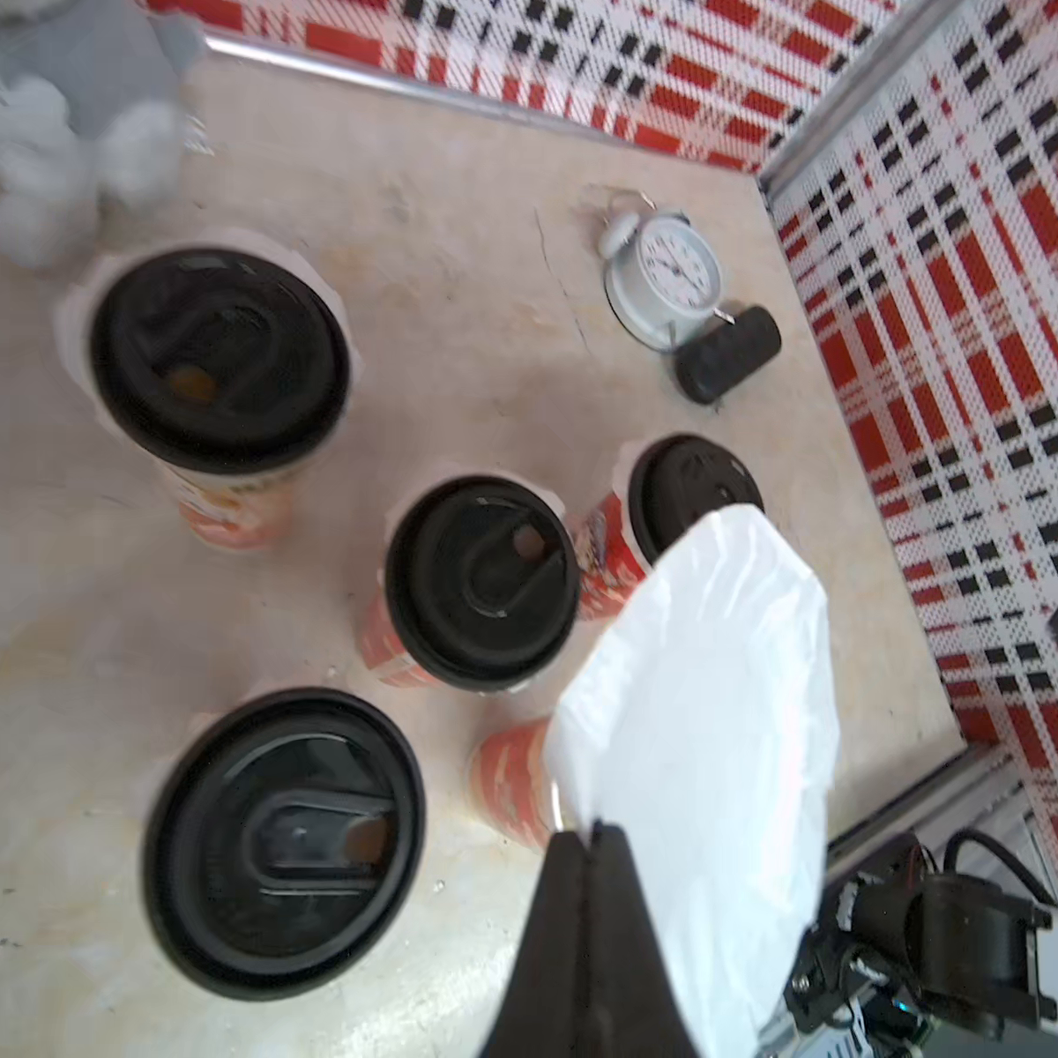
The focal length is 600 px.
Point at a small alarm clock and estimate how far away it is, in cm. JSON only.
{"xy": [665, 270], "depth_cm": 57.9}
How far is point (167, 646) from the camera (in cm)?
34.0
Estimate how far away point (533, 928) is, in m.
0.07
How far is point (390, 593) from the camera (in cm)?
23.9
